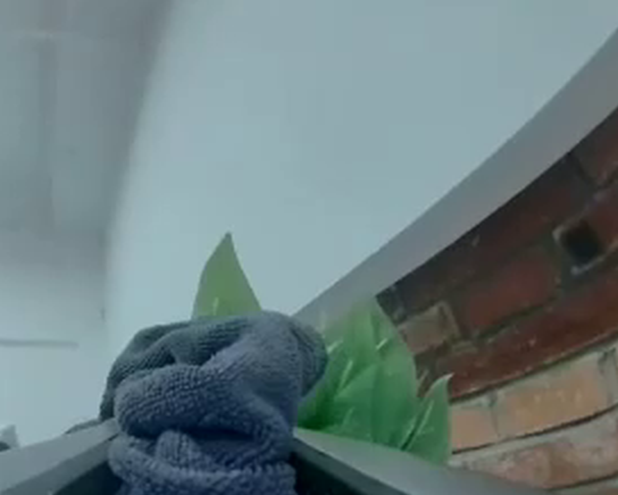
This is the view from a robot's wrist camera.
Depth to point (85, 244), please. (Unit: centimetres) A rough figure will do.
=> Approx. 236 centimetres.
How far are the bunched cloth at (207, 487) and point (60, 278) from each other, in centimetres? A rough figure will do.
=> Approx. 275 centimetres.
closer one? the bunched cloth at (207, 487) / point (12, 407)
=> The bunched cloth at (207, 487).
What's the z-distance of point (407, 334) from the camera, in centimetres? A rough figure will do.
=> Approx. 45 centimetres.
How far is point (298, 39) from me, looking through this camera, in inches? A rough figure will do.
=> Approx. 17 inches.
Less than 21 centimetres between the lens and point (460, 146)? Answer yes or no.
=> No.
